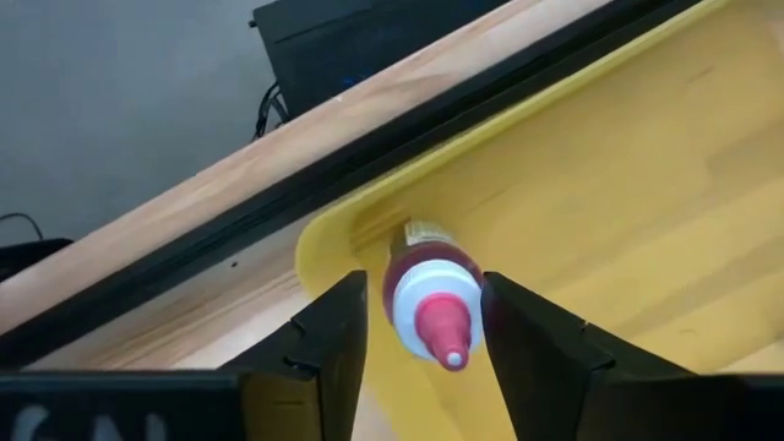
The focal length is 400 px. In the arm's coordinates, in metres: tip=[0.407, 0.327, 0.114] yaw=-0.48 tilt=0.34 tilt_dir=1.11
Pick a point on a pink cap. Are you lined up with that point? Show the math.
Pink cap: pixel (444, 325)
Where the gripper would land: (431, 293)
Offset right in the picture ≈ 0.001 m
Offset up in the picture ≈ -0.005 m
Picture right, in the arm's axes = (cos(yaw), sin(yaw)) = (cos(-0.48), sin(-0.48)) = (0.887, -0.462)
Picture up, in the arm's axes = (-sin(yaw), cos(yaw)) = (0.462, 0.887)
Move = offset right * picture right + offset up * picture up = 0.001 * (0.887, -0.462) + (-0.005) * (0.462, 0.887) = (-0.001, -0.005) m
New position = tip + move = (0.407, 0.327) + (-0.001, -0.005) = (0.406, 0.322) m
Distance to move = sqrt((-0.001)^2 + (-0.005)^2) = 0.005 m
Lined up (within 0.02 m)? 0.005 < 0.02, so yes
